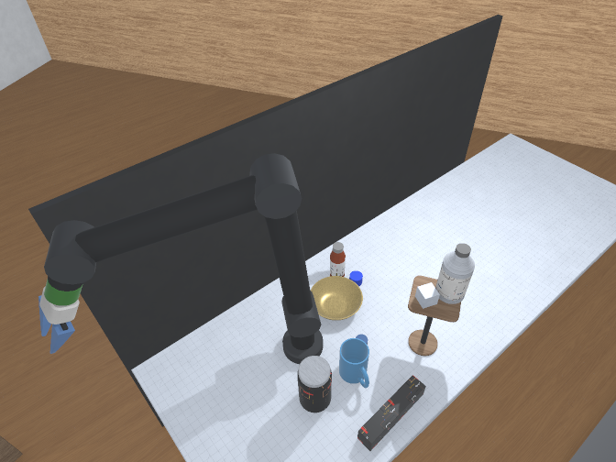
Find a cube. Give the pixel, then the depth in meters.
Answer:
[427,295], 0.990 meters

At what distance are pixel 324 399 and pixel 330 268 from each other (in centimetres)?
39.6

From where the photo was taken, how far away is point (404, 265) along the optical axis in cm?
135.5

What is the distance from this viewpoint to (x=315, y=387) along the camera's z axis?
965 millimetres

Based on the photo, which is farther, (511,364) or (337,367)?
(511,364)

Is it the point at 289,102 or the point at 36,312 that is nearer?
the point at 289,102

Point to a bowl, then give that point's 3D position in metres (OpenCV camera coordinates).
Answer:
(336,297), at (0.081, 0.184, 1.275)

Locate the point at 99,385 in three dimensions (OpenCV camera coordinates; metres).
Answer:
(-0.814, 0.605, 1.830)

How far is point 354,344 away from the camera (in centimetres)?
109.5

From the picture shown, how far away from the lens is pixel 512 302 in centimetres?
125.2

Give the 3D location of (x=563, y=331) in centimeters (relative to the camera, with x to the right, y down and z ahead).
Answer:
(109.2, 42.9, 193.5)

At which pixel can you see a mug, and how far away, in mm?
[354, 355], 1130 mm

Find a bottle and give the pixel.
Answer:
(456, 274)

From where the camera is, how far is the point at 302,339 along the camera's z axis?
1.093 m

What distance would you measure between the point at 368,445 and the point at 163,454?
38.21 inches

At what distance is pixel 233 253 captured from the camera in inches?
55.87

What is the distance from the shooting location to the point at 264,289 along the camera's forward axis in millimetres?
1308

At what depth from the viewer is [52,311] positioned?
860 millimetres

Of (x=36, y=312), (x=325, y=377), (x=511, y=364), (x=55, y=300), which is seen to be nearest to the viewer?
(x=55, y=300)

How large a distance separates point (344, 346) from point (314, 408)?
152 mm

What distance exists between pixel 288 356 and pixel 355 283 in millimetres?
272
